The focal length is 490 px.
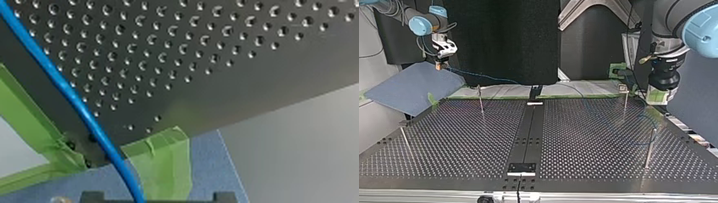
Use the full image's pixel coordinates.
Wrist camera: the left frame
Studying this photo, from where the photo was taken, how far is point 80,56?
0.439 m

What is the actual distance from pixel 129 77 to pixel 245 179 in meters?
0.280

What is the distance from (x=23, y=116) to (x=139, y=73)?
0.134m

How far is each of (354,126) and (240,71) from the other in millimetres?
220

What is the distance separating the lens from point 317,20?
40.9cm

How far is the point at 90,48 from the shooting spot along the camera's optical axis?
43.4cm

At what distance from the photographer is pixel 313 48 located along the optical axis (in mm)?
426

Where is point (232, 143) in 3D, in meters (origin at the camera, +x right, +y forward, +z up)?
(0.069, 0.638, -0.054)

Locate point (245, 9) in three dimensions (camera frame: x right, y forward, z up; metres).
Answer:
(0.052, 0.404, 0.073)

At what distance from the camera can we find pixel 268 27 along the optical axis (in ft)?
1.373

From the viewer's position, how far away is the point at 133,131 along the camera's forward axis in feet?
1.624

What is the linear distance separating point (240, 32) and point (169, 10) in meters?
0.062

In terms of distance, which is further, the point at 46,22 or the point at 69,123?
the point at 69,123

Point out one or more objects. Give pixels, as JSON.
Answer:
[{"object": "blue cable", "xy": [65, 91]}]

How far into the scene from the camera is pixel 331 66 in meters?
0.436

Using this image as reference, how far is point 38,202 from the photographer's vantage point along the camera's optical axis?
0.671 metres

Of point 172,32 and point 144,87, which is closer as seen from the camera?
point 172,32

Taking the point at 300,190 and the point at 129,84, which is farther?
the point at 300,190
